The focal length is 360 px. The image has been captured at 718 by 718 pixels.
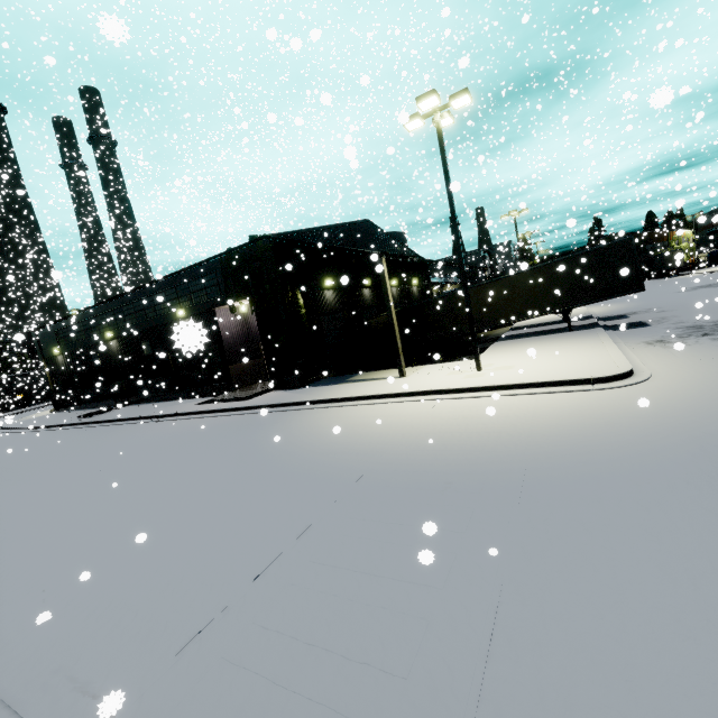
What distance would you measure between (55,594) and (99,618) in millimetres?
1401

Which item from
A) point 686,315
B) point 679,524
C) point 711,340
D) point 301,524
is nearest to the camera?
point 679,524

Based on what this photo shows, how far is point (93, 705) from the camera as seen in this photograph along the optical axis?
3.40m

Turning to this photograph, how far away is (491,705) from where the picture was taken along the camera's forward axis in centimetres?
276

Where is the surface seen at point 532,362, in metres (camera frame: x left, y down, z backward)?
(-6.53, 0.15, -13.52)

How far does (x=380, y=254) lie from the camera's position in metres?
15.1

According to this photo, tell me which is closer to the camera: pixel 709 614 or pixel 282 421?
pixel 709 614

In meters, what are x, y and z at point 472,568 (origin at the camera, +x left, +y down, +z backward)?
(-1.33, 2.44, -4.18)

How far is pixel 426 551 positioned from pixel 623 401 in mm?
8379

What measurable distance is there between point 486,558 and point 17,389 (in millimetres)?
69523

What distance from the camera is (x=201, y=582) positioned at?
4902 mm

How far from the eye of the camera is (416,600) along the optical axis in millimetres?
3871

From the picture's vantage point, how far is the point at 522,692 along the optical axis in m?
2.79

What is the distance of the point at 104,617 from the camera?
15.1 ft

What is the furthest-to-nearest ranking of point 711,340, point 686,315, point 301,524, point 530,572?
1. point 686,315
2. point 711,340
3. point 301,524
4. point 530,572

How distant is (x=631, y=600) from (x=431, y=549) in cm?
207

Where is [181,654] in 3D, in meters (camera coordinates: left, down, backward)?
(1.88, 3.13, -3.80)

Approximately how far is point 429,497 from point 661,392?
6812mm

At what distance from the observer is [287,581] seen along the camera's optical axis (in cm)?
460

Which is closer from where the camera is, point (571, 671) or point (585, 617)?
point (571, 671)

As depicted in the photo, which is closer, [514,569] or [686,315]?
[514,569]

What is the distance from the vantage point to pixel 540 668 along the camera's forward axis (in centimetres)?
295

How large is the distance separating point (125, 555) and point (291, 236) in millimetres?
17006
